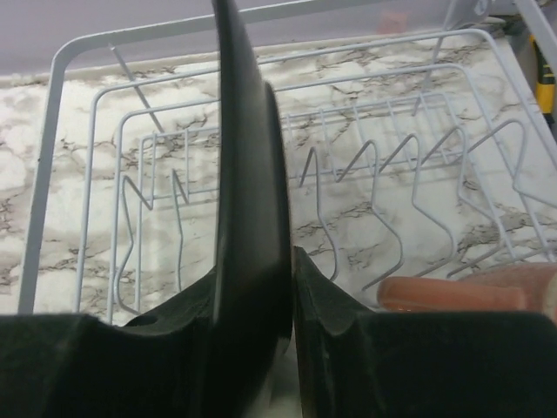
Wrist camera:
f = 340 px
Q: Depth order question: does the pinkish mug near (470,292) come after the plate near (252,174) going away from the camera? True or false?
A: true
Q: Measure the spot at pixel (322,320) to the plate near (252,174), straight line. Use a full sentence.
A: Taking depth into account, the spot at pixel (322,320) and the plate near (252,174) are 0.043 metres apart.
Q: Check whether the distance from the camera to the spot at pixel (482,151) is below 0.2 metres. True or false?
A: false
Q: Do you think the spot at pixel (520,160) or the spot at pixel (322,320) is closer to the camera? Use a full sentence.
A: In this photo, of the spot at pixel (520,160) and the spot at pixel (322,320), the one closer to the camera is the spot at pixel (322,320).
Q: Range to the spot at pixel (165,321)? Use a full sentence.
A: In this image, the depth of the spot at pixel (165,321) is roughly 0.073 metres.
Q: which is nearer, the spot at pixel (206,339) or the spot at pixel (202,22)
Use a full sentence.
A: Comparing the spot at pixel (206,339) and the spot at pixel (202,22), the smaller distance from the camera belongs to the spot at pixel (206,339).
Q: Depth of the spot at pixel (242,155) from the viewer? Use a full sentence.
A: From the viewpoint of this photo, the spot at pixel (242,155) is 0.089 metres away.
